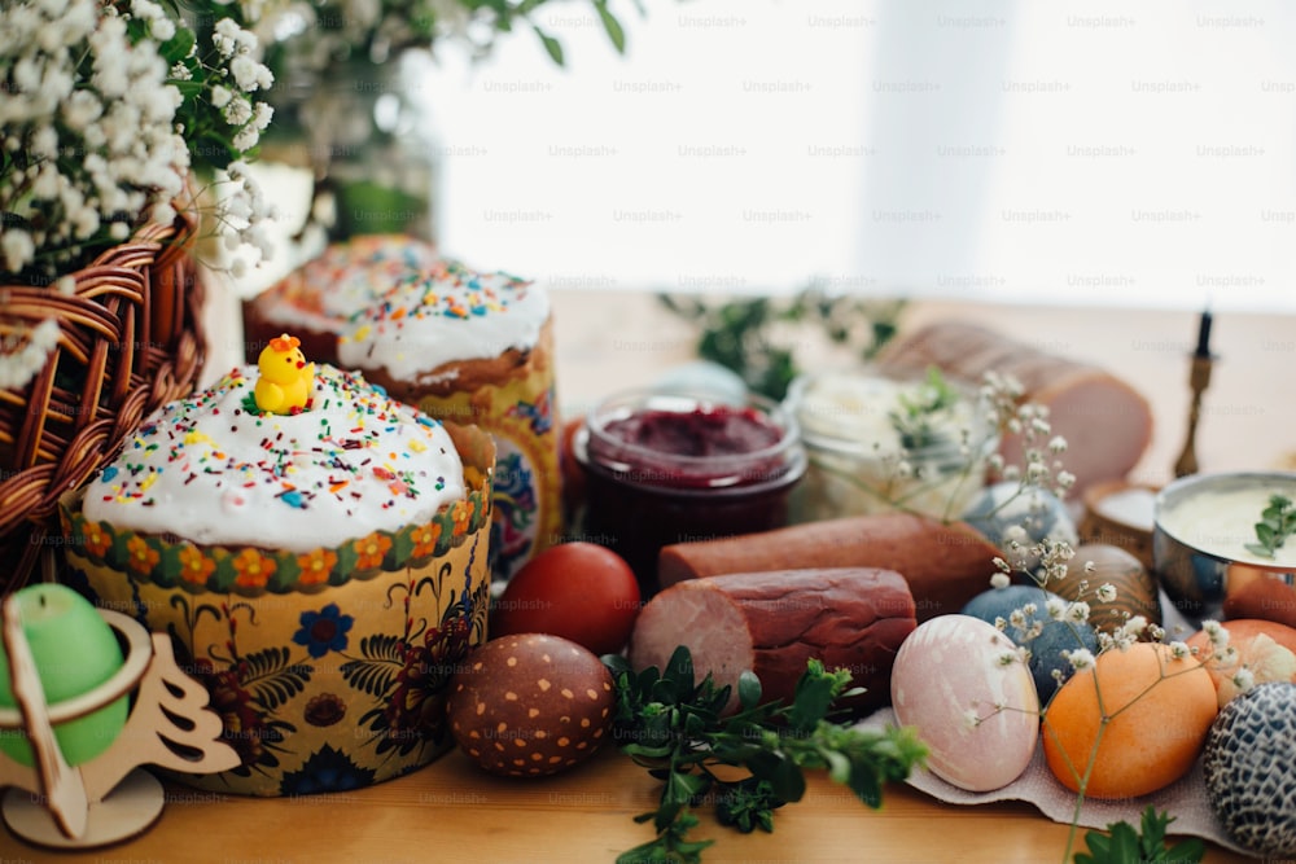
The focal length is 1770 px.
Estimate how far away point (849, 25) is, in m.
1.203
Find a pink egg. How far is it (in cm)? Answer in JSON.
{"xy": [967, 701], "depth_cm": 56.7}
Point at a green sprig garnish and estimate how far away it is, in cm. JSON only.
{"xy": [783, 332], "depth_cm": 99.5}
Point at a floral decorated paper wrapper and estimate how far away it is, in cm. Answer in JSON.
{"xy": [312, 634], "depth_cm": 54.8}
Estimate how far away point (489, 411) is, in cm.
65.6
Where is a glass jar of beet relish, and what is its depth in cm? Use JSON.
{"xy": [683, 470], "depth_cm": 67.5}
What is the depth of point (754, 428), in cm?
71.1
